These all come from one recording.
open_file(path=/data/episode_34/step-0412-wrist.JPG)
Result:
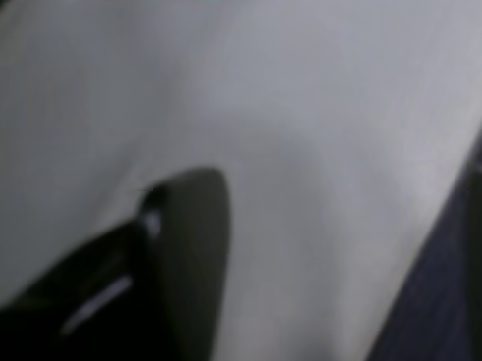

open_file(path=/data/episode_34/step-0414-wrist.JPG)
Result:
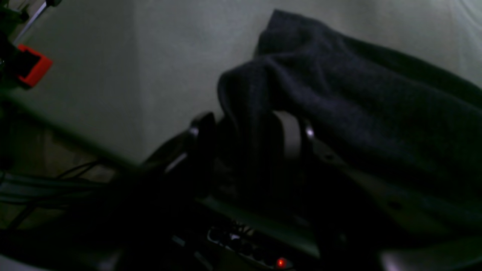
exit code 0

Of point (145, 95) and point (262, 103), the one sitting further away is point (145, 95).
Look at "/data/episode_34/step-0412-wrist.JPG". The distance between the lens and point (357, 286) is 8 in.
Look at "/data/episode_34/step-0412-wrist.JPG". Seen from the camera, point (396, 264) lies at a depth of 8 in.
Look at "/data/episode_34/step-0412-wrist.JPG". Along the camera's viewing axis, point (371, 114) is 9 in out.
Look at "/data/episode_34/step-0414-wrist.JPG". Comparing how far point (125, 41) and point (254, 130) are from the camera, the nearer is point (254, 130).
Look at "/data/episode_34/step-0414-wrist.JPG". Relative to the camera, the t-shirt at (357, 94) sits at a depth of 5 in.
